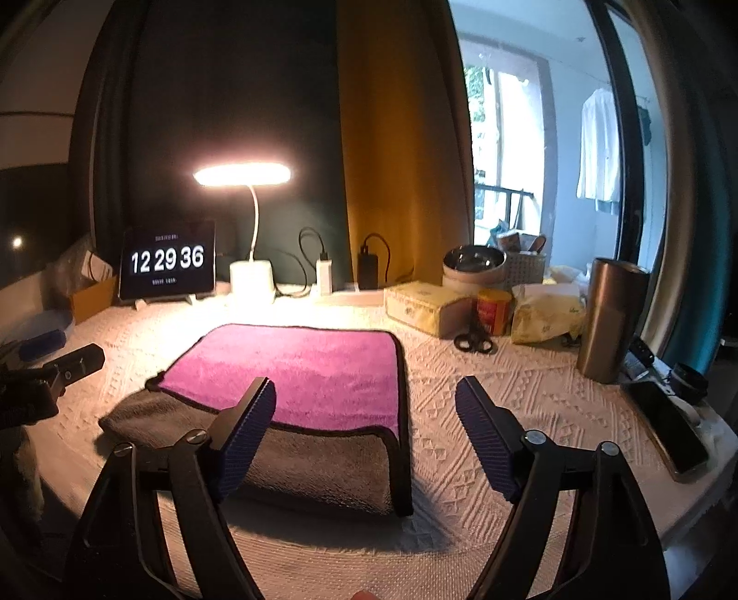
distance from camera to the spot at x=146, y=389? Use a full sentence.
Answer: In this image, the depth of the spot at x=146, y=389 is roughly 9 in.
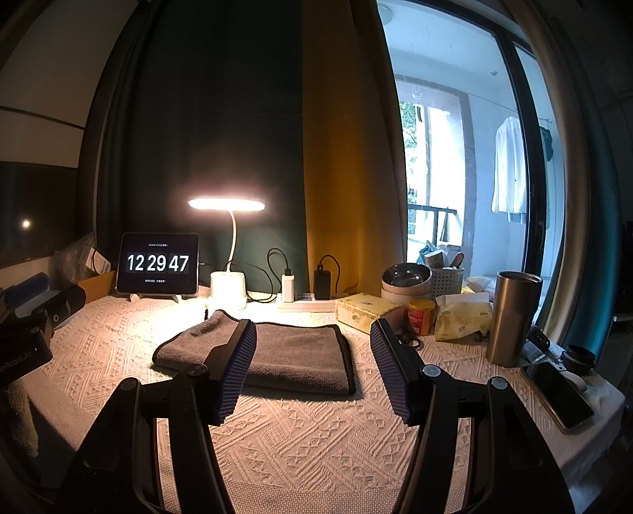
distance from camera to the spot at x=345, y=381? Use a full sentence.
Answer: In this image, the depth of the spot at x=345, y=381 is roughly 11 in.
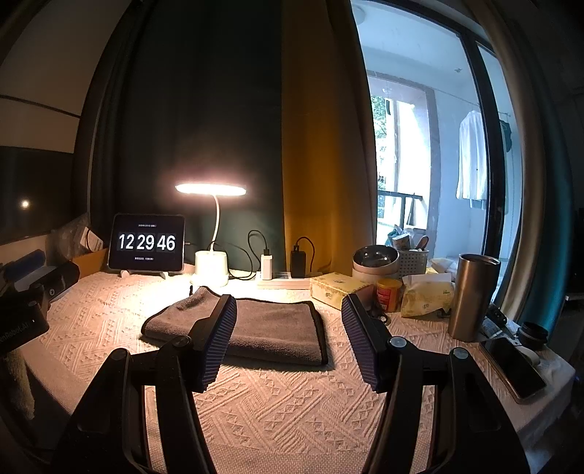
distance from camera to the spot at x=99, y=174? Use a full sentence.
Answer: In this image, the depth of the spot at x=99, y=174 is roughly 21 in.
